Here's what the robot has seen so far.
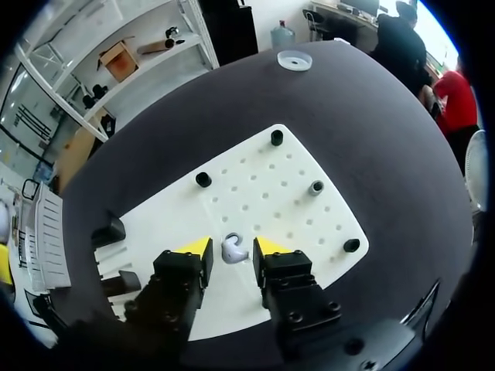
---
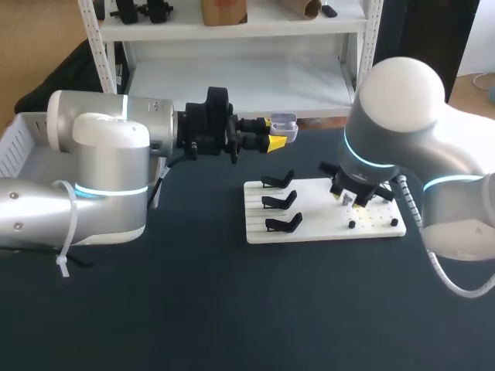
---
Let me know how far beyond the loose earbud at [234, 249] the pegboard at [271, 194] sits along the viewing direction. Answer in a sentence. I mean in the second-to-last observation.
Taking the loose earbud at [234, 249] as the reference, the pegboard at [271, 194] is farther away by 43 mm.
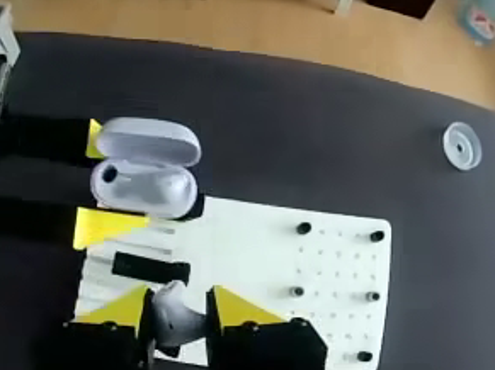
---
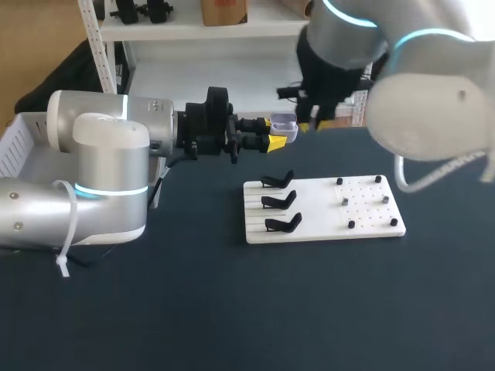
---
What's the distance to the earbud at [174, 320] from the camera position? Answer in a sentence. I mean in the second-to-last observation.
From the lens, the earbud at [174, 320] is about 98 mm away.
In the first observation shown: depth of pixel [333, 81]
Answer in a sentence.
Pixel [333, 81] has a depth from the camera of 191 mm.
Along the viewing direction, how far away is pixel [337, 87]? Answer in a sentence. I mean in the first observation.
Pixel [337, 87] has a depth from the camera of 185 mm.
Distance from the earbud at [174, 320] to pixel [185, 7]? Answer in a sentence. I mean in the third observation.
The real-world distance between pixel [185, 7] and the earbud at [174, 320] is approximately 1505 mm.
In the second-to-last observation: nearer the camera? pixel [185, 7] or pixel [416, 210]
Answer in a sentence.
Of the two, pixel [185, 7] and pixel [416, 210], the one nearest the camera is pixel [416, 210].
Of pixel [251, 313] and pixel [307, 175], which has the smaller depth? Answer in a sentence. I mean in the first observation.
Pixel [251, 313] and pixel [307, 175] differ in depth, and the closer of them is pixel [251, 313].
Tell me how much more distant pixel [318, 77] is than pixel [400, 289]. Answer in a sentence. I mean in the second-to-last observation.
Relative to pixel [400, 289], pixel [318, 77] is further back by 69 mm.
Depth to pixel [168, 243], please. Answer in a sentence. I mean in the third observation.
Pixel [168, 243] has a depth from the camera of 327 mm.
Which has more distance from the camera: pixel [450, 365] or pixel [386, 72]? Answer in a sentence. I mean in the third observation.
Given pixel [386, 72] and pixel [450, 365], the farther one from the lens is pixel [386, 72].
